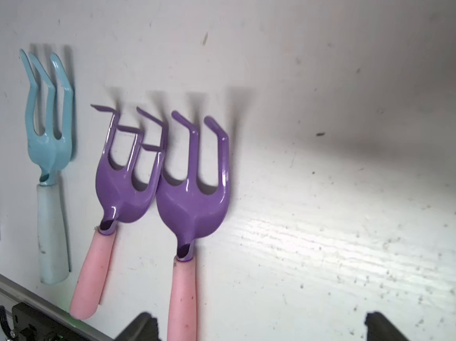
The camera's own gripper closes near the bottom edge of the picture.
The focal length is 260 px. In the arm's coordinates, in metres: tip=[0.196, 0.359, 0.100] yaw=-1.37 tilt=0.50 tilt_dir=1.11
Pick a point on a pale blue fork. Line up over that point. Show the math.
Pale blue fork: pixel (50, 150)
Going straight down, the gripper lands at: (311, 234)
Offset right in the picture ≈ -0.253 m
Offset up in the picture ≈ 0.044 m
Picture right, in the arm's axes = (cos(yaw), sin(yaw)) = (cos(-1.37), sin(-1.37)) = (0.199, -0.980)
Picture up, in the arm's axes = (-sin(yaw), cos(yaw)) = (0.980, 0.199)
Move = offset right × picture right + offset up × picture up = -0.253 × (0.199, -0.980) + 0.044 × (0.980, 0.199) = (-0.007, 0.257) m
Target = tip + move = (0.196, 0.359) + (-0.007, 0.257) = (0.189, 0.616) m
Length of the move = √((-0.007)² + 0.257²) = 0.257 m
Lined up already (within 0.02 m)? 0.257 ≥ 0.02, so no
